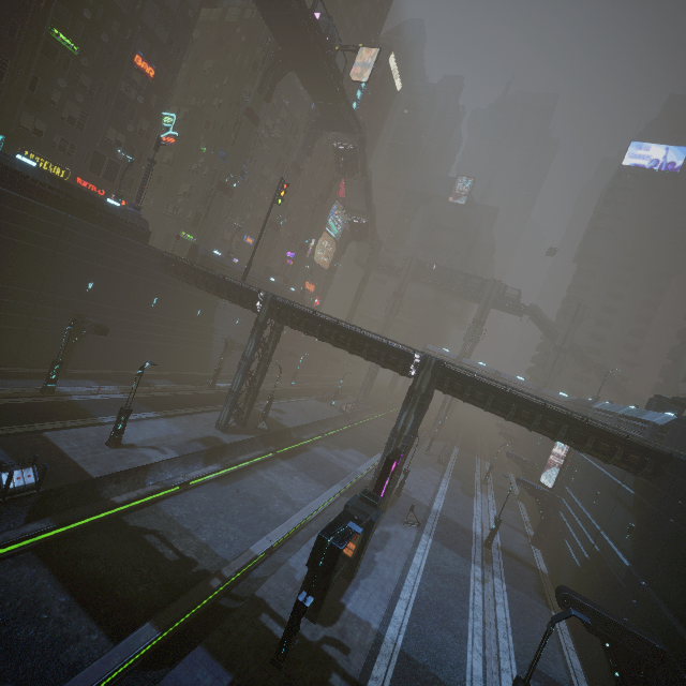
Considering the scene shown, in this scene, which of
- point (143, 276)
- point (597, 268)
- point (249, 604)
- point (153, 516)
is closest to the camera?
point (249, 604)

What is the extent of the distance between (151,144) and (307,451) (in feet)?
123

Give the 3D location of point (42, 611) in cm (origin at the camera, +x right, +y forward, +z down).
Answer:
(-1031, 1177, 921)

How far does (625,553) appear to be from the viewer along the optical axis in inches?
716

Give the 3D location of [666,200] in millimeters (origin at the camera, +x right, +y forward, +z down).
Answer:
(63715, 67625, -28001)

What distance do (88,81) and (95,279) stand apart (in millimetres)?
19750

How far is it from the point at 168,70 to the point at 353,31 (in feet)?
131

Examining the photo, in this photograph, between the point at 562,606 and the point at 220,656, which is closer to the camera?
the point at 220,656

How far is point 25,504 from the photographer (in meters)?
14.7

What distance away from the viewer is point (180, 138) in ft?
147

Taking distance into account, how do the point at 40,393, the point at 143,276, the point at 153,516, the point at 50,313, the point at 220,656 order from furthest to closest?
the point at 143,276 > the point at 50,313 > the point at 40,393 > the point at 153,516 > the point at 220,656

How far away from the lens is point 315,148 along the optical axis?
206 ft

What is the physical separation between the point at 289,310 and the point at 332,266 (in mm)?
45948

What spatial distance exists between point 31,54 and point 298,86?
120 ft

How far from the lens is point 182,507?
63.7 ft

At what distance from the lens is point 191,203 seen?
1763 inches

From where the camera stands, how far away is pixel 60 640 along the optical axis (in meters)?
11.2

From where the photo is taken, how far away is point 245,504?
21.9m

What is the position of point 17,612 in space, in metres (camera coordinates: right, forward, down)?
(-10.87, 11.46, 9.01)

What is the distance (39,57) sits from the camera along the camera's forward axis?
27.5 meters

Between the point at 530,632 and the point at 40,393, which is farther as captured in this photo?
the point at 40,393

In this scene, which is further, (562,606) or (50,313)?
(50,313)

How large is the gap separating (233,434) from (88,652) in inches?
693
